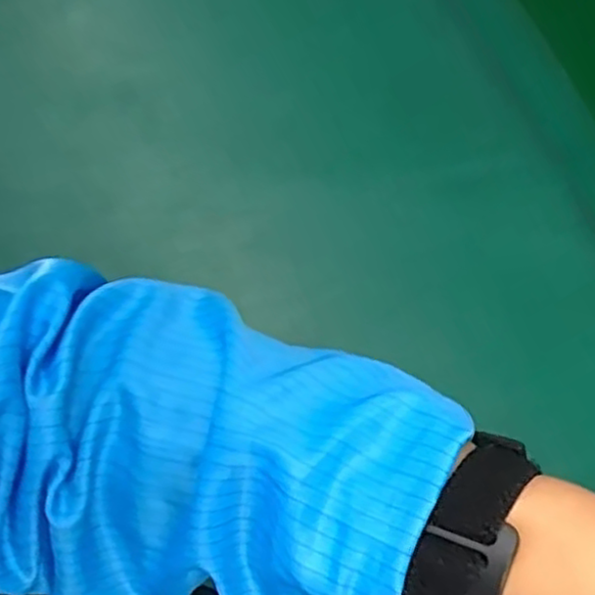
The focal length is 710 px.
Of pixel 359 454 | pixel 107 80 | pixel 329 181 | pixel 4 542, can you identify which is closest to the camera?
pixel 359 454

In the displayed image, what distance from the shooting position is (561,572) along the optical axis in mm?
187

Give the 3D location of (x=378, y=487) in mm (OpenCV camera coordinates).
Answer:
(26, 59, 216)

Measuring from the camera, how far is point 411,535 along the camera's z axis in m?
0.20

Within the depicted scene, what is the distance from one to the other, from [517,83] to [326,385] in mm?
307

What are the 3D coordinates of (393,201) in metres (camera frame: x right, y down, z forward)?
(0.059, -0.055, 0.415)

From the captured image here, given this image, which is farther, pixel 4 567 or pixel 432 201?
pixel 432 201

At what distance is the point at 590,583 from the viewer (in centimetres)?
18.2

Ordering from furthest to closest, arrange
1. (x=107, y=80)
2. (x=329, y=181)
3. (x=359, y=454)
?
(x=107, y=80), (x=329, y=181), (x=359, y=454)

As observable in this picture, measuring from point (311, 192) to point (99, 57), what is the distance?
0.16 meters

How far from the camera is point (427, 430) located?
0.22m

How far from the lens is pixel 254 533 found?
0.23 metres

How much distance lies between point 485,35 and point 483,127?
6.9 centimetres

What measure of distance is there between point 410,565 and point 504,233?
0.839ft

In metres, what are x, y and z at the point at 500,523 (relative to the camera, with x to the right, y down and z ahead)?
(0.060, 0.066, 0.199)

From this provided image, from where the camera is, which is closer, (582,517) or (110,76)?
(582,517)

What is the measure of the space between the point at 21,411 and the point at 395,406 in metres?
0.12

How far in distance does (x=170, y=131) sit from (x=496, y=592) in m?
0.34

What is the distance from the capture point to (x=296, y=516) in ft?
0.71

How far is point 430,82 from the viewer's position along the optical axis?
0.47m

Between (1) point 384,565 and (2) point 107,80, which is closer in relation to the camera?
(1) point 384,565

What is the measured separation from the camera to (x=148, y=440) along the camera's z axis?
24.5cm

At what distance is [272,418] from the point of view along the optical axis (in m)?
0.23
